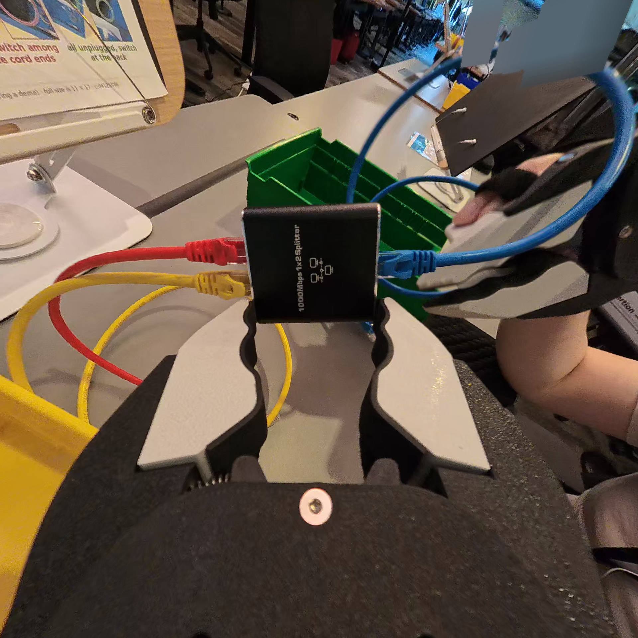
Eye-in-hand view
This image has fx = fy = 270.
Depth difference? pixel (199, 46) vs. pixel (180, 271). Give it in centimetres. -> 179.7 centimeters
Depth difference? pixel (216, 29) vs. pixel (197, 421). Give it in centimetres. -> 281.0 centimeters
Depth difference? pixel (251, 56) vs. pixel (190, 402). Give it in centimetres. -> 246.8 centimeters
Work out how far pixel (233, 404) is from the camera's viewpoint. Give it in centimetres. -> 7.3 centimeters
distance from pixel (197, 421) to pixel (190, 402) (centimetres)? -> 0.7 centimeters
